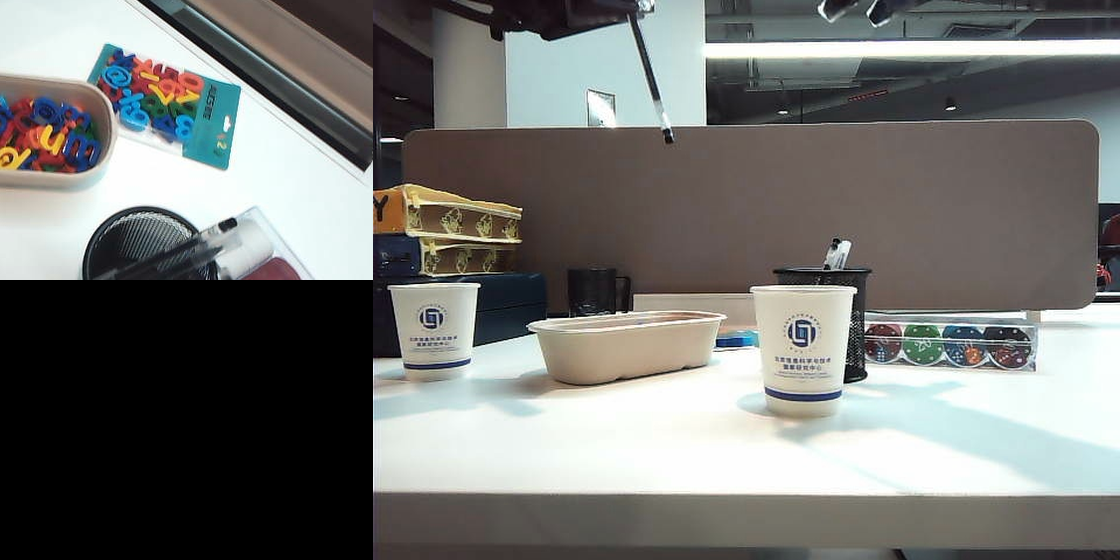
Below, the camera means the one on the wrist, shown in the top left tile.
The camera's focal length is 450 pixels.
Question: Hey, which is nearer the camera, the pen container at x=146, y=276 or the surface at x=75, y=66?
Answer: The pen container at x=146, y=276 is nearer.

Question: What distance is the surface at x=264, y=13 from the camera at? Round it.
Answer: 61 centimetres.

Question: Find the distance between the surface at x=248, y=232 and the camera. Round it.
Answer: Its depth is about 41 centimetres.

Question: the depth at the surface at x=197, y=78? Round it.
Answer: It's about 54 centimetres away.

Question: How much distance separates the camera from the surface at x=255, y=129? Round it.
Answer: 53 centimetres or so.

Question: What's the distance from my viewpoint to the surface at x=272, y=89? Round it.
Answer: The depth is 58 centimetres.

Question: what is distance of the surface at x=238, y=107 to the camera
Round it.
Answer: The depth is 55 centimetres.

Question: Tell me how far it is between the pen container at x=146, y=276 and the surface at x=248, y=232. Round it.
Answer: It's about 11 centimetres.

